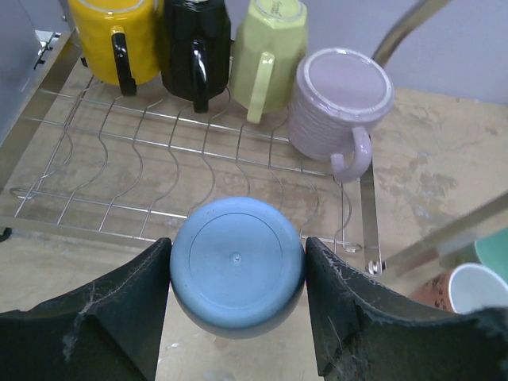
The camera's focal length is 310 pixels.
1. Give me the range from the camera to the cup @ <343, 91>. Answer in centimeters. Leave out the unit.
30.1
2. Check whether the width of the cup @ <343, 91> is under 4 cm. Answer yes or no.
no
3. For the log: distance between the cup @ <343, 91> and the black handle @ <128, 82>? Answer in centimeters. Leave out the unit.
22.3
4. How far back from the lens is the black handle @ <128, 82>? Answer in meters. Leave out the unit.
0.324
